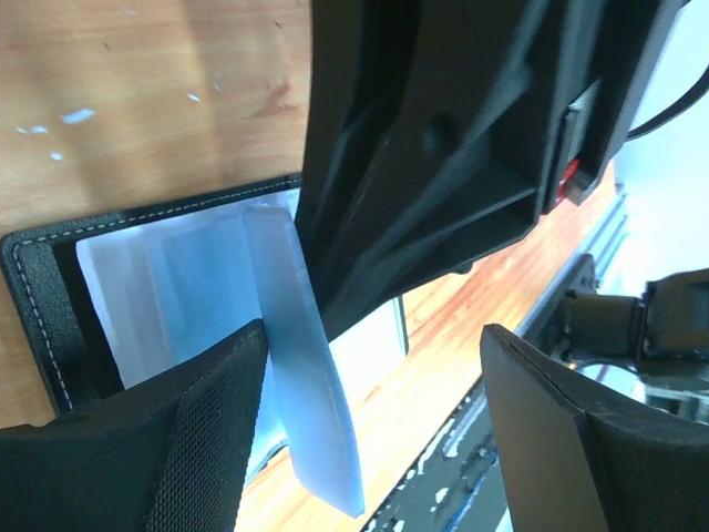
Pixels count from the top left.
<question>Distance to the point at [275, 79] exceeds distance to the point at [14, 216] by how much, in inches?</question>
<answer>About 2.5 inches</answer>
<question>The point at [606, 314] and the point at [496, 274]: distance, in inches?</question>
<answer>About 5.2 inches</answer>
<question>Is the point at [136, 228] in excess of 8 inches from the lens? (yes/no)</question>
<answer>No</answer>
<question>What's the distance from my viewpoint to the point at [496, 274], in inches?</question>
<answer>About 13.5 inches</answer>
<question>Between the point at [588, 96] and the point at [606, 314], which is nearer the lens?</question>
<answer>The point at [588, 96]</answer>
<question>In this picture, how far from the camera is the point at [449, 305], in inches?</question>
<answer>About 11.6 inches</answer>
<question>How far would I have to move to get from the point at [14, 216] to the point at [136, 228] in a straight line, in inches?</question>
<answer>About 1.2 inches</answer>
